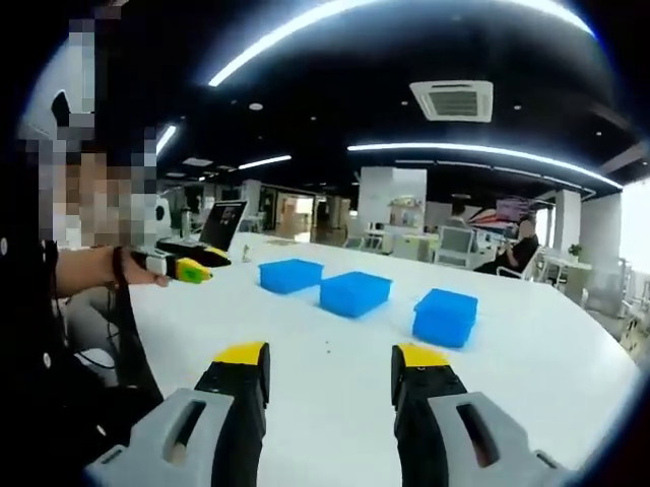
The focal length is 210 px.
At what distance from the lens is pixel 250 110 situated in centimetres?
277.2

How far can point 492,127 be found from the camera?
6.851 ft

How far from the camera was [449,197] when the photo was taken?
4281 mm

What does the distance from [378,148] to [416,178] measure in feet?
3.225

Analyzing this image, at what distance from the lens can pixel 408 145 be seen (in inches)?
137.26

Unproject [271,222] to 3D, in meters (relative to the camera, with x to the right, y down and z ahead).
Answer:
(-1.343, -0.510, 4.768)

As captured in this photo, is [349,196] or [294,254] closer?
[294,254]

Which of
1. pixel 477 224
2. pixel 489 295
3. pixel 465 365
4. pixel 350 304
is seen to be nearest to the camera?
pixel 465 365

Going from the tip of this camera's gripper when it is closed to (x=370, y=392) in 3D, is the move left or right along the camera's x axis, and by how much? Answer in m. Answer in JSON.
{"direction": "right", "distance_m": 0.038}

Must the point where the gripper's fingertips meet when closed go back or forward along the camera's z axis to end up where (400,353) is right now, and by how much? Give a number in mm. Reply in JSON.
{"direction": "back", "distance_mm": 33}

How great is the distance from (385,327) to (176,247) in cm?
40.1

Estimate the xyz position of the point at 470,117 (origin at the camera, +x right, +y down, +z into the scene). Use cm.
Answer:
(179.2, -163.3, 192.8)

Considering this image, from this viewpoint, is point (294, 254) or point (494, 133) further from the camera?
point (494, 133)

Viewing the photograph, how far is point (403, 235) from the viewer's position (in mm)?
3308

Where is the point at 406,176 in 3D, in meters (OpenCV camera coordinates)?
(1.570, -1.418, 4.050)

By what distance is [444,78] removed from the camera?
1.455 meters

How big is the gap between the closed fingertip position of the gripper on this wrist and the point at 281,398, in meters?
0.154

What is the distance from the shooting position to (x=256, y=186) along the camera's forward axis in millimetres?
4742

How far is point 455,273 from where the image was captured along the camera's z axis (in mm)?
871

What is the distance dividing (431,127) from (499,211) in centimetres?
167.3

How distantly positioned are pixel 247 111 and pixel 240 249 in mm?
2926

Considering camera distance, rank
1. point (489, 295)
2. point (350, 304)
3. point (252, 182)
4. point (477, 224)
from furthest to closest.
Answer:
1. point (252, 182)
2. point (477, 224)
3. point (489, 295)
4. point (350, 304)

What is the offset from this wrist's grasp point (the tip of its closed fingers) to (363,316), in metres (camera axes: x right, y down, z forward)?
(0.059, 0.098, 0.313)

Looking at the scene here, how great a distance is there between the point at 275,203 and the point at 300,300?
14.832 ft

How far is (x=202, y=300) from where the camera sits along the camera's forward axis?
1.359 ft

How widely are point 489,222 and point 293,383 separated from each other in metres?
5.293

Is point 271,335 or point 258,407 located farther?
point 271,335
